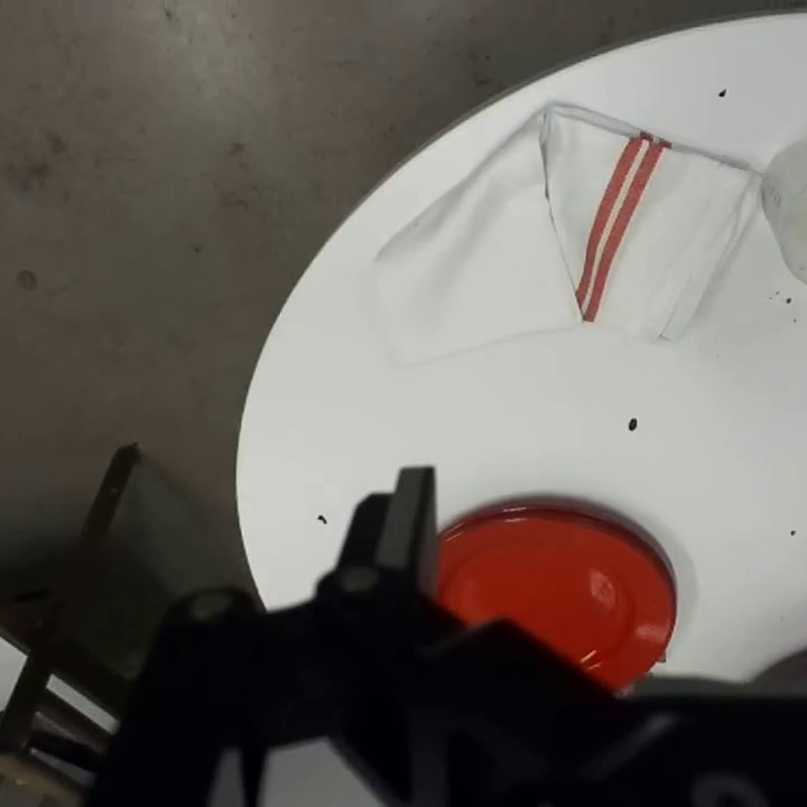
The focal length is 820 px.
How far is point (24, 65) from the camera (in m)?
1.281
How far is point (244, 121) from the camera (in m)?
1.322
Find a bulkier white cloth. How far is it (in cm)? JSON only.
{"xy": [584, 233], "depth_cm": 59.3}
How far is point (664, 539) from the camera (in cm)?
75.0
